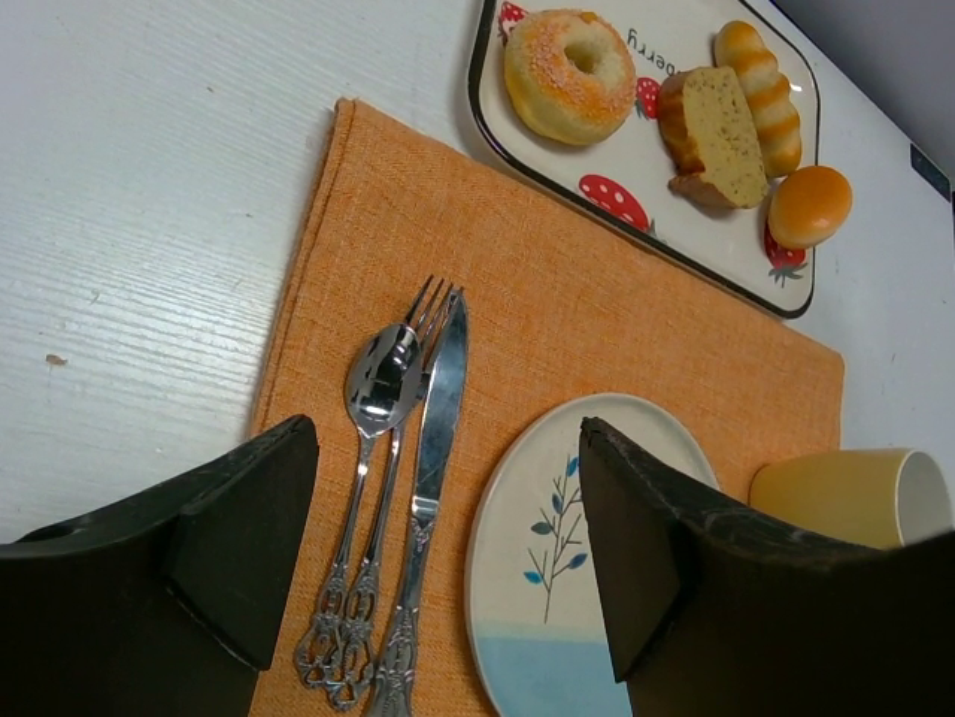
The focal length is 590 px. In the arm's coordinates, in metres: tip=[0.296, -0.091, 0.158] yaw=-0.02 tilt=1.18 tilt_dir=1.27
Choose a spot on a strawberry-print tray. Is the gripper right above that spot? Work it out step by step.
Strawberry-print tray: pixel (615, 179)
Where the gripper would land: (285, 454)
Gap right in the picture ~ 0.210 m
Gap up in the picture ~ 0.192 m
Picture right, in the arm's axes = (cos(yaw), sin(yaw)) = (cos(-0.02), sin(-0.02)) = (1.000, -0.020)
Picture up, in the arm's axes = (-sin(yaw), cos(yaw)) = (0.020, 1.000)
Move = gap right * picture right + gap up * picture up = 0.210 * (1.000, -0.020) + 0.192 * (0.020, 1.000) = (0.214, 0.188) m
New position = tip + move = (0.296, -0.091) + (0.214, 0.188) = (0.510, 0.097) m
Length of the move = sqrt(0.214**2 + 0.188**2) = 0.285 m
Lined up (within 0.02 m)? 0.285 >= 0.02, so no
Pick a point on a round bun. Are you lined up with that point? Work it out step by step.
Round bun: pixel (569, 63)
Where the gripper would land: (285, 454)
Gap right in the picture ~ 0.135 m
Gap up in the picture ~ 0.228 m
Picture right, in the arm's axes = (cos(yaw), sin(yaw)) = (cos(-0.02), sin(-0.02)) = (1.000, -0.020)
Picture up, in the arm's axes = (-sin(yaw), cos(yaw)) = (0.020, 1.000)
Move = gap right * picture right + gap up * picture up = 0.135 * (1.000, -0.020) + 0.228 * (0.020, 1.000) = (0.140, 0.225) m
New position = tip + move = (0.296, -0.091) + (0.140, 0.225) = (0.436, 0.134) m
Length of the move = sqrt(0.140**2 + 0.225**2) = 0.265 m
Lined up (within 0.02 m)? 0.265 >= 0.02, so no
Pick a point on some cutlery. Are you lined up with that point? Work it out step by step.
Cutlery: pixel (382, 384)
Where the gripper would land: (285, 454)
Gap right in the picture ~ 0.035 m
Gap up in the picture ~ 0.032 m
Picture right, in the arm's axes = (cos(yaw), sin(yaw)) = (cos(-0.02), sin(-0.02)) = (1.000, -0.020)
Picture up, in the arm's axes = (-sin(yaw), cos(yaw)) = (0.020, 1.000)
Move = gap right * picture right + gap up * picture up = 0.035 * (1.000, -0.020) + 0.032 * (0.020, 1.000) = (0.036, 0.031) m
New position = tip + move = (0.296, -0.091) + (0.036, 0.031) = (0.332, -0.060) m
Length of the move = sqrt(0.036**2 + 0.031**2) = 0.048 m
Lined up (within 0.02 m)? 0.048 >= 0.02, so no
